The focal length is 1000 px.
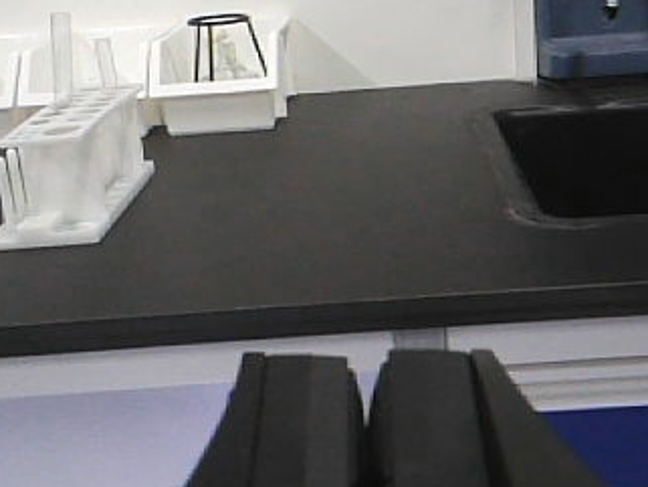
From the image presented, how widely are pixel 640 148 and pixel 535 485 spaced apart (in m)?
1.171

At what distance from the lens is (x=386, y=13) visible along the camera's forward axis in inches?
54.55

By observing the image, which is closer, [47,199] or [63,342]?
[63,342]

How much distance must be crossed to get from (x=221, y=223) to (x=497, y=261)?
26.7 cm

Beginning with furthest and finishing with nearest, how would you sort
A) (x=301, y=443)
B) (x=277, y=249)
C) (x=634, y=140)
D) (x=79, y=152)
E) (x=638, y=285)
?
(x=634, y=140) → (x=79, y=152) → (x=277, y=249) → (x=638, y=285) → (x=301, y=443)

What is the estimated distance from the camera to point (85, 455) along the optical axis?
1.164 m

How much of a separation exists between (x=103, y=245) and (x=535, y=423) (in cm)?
78.5

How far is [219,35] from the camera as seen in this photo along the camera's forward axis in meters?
1.259

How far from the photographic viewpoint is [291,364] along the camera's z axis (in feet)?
0.374

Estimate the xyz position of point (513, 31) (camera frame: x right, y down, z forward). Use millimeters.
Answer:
(268, -299, 1383)

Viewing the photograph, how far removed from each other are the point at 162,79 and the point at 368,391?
2.073 feet

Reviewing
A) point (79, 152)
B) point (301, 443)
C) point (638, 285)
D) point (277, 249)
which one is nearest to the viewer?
point (301, 443)

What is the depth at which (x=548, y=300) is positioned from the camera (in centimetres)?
69.1

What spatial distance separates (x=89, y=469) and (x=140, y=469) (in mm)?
56

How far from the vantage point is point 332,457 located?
0.099 m

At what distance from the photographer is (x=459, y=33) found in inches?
54.69

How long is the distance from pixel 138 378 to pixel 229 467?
0.656 meters

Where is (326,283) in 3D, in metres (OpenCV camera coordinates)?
(0.002, 0.029, 0.736)

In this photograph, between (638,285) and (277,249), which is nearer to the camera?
(638,285)

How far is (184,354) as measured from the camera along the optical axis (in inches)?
28.51

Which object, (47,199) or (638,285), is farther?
(47,199)

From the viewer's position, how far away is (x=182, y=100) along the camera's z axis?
121.2cm

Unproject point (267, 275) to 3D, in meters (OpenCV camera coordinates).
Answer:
(-0.042, 0.024, 0.764)
